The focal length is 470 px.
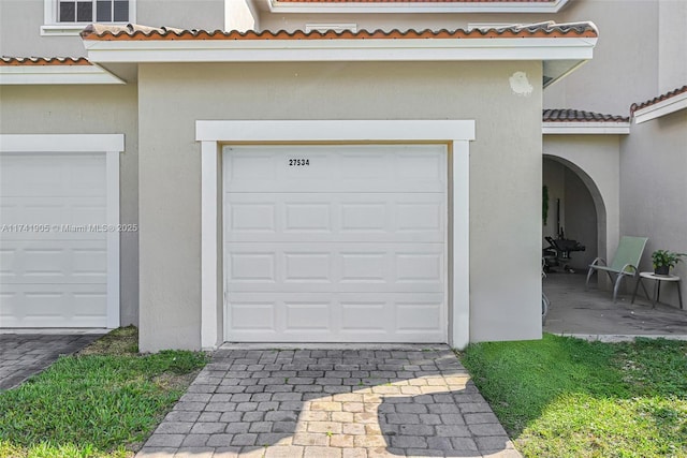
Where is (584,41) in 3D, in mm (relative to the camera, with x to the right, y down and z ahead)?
(2946, -2296, 5746)

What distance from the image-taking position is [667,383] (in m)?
5.06

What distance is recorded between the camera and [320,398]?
4.75 m

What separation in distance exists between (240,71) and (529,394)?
511 cm

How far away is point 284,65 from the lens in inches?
241

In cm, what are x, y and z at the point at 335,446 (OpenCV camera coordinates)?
(-7, 178, 383)

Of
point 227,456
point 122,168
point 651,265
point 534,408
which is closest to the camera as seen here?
point 227,456

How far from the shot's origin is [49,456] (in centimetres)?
363

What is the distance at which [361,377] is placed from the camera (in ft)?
17.4

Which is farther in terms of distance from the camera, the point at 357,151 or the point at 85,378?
the point at 357,151

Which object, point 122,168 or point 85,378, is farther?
point 122,168

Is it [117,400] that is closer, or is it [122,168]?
[117,400]

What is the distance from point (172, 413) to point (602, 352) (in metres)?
5.23

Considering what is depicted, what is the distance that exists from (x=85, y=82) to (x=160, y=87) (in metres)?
1.66

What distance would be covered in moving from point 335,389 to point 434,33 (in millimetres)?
4336

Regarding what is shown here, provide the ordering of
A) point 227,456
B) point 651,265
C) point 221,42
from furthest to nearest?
point 651,265
point 221,42
point 227,456

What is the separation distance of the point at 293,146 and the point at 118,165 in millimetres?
2953

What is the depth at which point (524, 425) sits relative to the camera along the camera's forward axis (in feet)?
13.6

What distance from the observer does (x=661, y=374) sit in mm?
5309

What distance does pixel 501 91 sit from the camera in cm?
614

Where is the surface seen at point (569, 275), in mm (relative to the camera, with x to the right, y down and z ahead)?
(6561, 1340, 13648)

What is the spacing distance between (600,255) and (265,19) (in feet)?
34.7

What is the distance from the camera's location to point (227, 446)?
3.83 metres
